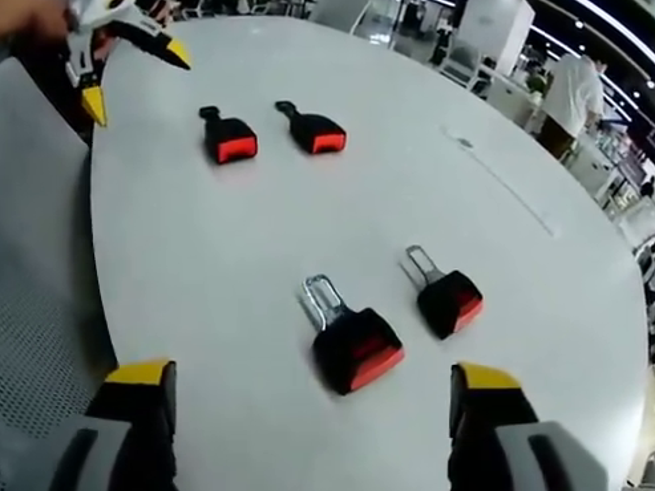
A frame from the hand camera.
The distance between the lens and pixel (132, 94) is 0.368 m.
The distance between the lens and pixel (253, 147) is 0.290 m.
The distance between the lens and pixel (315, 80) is 0.523 m.
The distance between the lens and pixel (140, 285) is 0.180 m.
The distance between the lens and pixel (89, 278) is 0.181 m.
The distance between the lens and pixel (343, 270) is 0.235 m.
